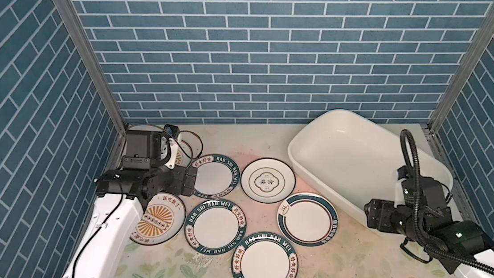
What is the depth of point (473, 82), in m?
1.057
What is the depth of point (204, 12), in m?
0.940
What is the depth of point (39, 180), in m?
0.815
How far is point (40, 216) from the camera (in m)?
0.819
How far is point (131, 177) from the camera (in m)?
0.545
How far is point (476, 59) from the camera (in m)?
1.033
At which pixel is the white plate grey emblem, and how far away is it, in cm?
(267, 179), 107.4 cm
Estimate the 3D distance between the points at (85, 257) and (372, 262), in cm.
72.3
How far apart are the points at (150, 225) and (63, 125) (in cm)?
37.2
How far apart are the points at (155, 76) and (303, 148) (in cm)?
55.4
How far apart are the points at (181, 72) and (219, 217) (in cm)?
49.4
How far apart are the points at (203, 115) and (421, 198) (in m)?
0.879
